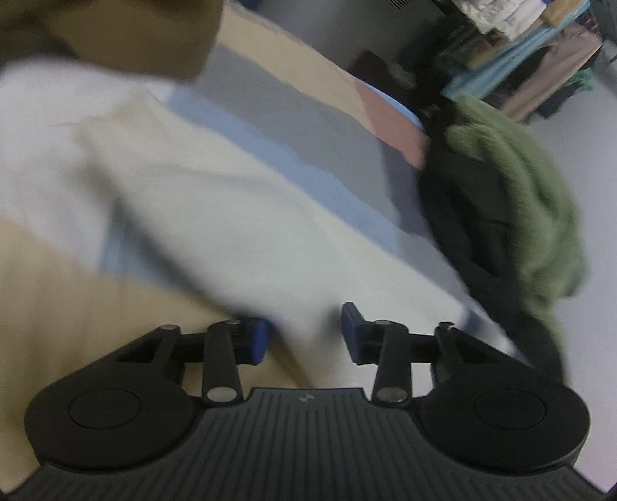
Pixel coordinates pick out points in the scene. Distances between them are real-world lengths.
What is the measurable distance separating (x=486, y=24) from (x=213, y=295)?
4.460ft

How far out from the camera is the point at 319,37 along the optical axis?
1572 mm

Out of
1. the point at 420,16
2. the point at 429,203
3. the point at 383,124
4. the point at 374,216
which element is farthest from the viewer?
the point at 420,16

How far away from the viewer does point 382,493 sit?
0.035 meters

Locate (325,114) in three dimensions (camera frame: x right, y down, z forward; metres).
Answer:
(0.018, -0.166, 0.344)

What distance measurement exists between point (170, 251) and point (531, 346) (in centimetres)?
53.4

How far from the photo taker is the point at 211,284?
134mm

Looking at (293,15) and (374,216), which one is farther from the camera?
(293,15)

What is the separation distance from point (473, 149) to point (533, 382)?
48.0 centimetres

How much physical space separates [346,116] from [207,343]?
368 millimetres

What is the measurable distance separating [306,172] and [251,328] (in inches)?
7.37

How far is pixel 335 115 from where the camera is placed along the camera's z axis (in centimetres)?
35.9

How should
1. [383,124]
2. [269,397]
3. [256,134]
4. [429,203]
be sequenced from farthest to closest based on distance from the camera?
[383,124] → [429,203] → [256,134] → [269,397]

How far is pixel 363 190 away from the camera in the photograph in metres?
0.307

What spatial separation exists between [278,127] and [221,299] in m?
0.198

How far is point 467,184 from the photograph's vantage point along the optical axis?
35.7 cm

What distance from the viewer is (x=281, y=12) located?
4.625ft

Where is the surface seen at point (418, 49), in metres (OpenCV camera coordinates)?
(0.715, -1.308, 1.526)

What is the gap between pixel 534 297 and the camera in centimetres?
38.0

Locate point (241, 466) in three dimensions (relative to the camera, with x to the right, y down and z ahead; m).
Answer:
(-0.012, 0.040, 0.041)

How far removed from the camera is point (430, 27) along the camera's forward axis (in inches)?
50.19

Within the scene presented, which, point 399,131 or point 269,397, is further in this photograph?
point 399,131

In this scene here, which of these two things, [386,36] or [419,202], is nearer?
[419,202]
